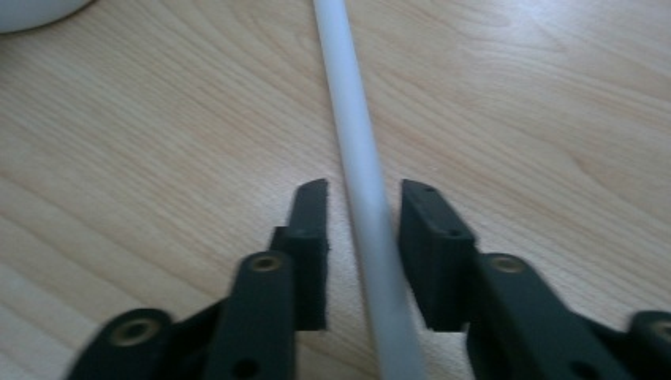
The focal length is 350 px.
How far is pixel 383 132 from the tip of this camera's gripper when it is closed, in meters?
0.03

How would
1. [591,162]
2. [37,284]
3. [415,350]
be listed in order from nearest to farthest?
[415,350] < [37,284] < [591,162]

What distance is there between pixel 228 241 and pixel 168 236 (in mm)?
20

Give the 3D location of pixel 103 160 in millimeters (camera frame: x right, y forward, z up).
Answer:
(-81, 119, 10)

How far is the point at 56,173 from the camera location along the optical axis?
117mm

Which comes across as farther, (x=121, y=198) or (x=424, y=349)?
(x=121, y=198)

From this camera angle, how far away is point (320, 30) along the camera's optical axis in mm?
138

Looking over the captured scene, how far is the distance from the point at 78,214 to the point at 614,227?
18.1 cm

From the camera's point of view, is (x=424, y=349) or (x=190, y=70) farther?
(x=190, y=70)

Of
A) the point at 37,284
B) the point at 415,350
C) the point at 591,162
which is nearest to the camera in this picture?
the point at 415,350

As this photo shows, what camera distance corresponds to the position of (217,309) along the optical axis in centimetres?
6.7

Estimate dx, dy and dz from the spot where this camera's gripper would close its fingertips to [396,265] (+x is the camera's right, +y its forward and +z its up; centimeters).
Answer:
(0.7, -2.3, -1.3)

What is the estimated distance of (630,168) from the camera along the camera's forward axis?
0.413 ft

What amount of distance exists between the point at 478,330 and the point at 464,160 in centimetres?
7.1

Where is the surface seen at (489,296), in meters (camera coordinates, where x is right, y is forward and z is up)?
(0.028, 0.062, -0.019)

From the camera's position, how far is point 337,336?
103 millimetres

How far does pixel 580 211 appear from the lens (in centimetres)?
11.9

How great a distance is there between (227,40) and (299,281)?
0.11 m

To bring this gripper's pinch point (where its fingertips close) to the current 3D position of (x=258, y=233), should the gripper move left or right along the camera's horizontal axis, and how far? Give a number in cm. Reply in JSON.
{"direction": "left", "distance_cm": 3.4}

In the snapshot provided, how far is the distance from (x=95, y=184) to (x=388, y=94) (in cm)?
10.9

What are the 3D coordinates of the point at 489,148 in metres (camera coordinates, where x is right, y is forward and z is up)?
(0.057, 0.127, 0.015)

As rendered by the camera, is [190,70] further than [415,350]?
Yes

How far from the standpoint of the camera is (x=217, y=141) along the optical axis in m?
0.12

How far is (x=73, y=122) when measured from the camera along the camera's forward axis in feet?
0.41

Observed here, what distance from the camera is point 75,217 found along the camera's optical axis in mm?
112

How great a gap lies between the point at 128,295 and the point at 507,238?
0.401ft

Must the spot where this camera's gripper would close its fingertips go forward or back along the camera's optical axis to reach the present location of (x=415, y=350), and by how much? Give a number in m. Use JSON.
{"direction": "back", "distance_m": 0.030}
